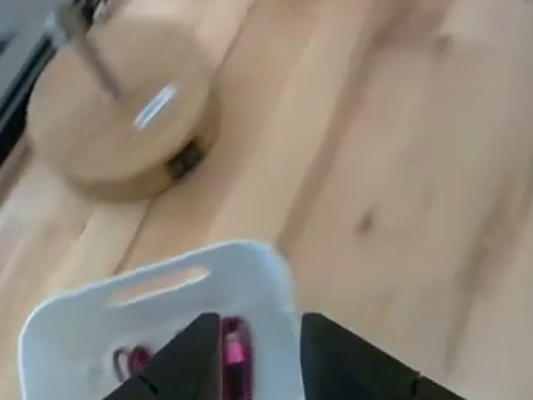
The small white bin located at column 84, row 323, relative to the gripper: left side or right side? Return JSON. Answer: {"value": "left"}
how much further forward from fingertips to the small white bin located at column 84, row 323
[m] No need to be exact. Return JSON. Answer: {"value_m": 0.14}
